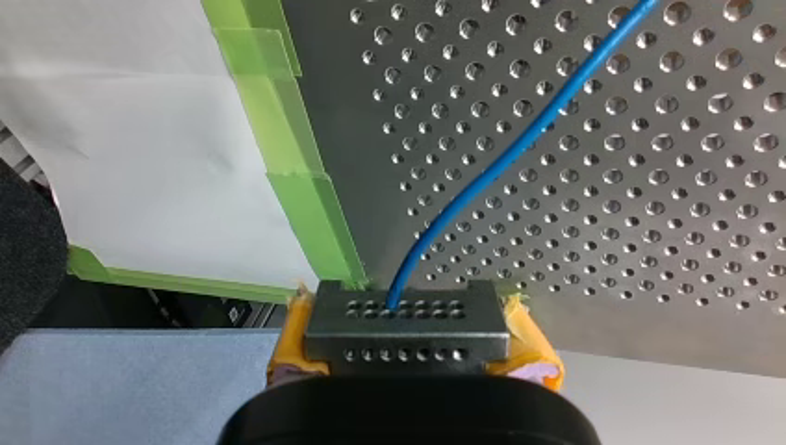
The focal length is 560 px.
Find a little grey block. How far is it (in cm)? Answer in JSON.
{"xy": [408, 343], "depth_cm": 11.0}
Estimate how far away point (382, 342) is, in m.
0.110
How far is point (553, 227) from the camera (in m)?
0.310
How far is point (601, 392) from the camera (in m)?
0.490
